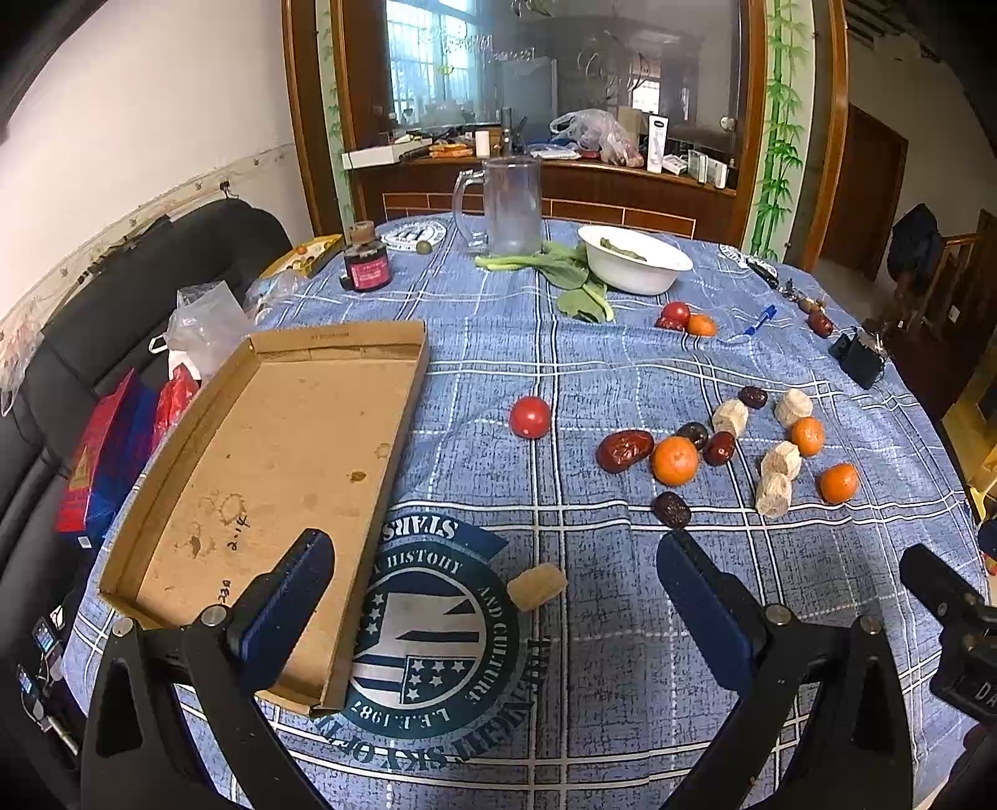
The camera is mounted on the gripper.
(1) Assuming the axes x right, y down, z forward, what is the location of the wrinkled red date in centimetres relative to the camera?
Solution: [8.4, 2.1, 24.1]
